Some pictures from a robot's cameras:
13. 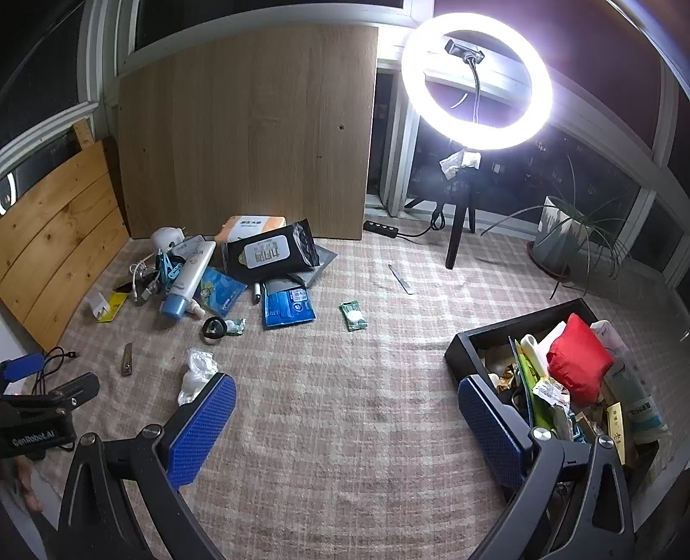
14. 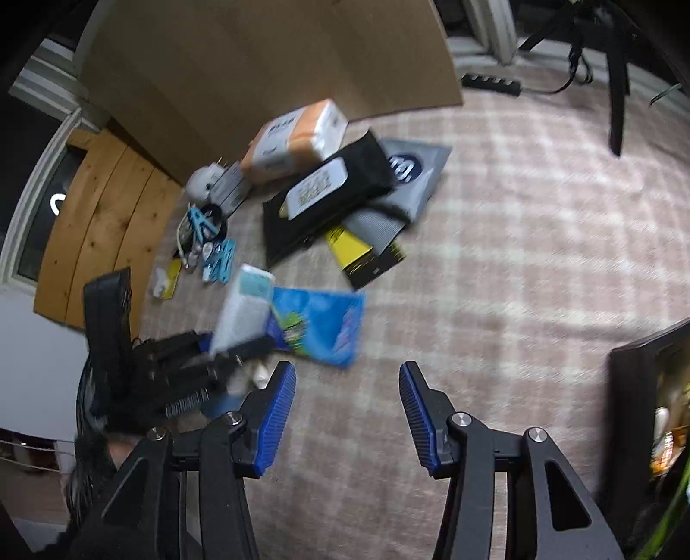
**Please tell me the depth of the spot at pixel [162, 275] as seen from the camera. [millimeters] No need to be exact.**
approximately 378 millimeters

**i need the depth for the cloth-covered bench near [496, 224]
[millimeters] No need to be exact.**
approximately 169 millimeters

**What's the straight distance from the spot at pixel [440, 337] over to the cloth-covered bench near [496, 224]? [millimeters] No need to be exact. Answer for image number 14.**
approximately 93 millimeters

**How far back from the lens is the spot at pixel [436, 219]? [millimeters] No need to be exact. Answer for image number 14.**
approximately 191 millimeters

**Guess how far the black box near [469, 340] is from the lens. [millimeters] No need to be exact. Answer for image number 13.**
approximately 302 millimeters

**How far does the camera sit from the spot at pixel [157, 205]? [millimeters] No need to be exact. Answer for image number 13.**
approximately 477 millimeters

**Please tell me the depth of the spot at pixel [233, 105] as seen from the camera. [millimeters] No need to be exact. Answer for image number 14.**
approximately 252 millimeters

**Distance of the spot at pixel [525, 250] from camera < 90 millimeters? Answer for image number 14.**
nope

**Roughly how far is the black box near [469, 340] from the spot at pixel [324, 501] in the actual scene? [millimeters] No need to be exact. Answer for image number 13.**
approximately 248 millimeters

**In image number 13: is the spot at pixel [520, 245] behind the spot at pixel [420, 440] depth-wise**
yep

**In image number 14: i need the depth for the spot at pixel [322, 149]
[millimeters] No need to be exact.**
approximately 239 millimeters

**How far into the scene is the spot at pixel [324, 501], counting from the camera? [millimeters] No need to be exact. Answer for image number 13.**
approximately 198 millimeters

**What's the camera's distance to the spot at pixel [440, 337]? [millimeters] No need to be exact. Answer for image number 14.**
approximately 169 millimeters

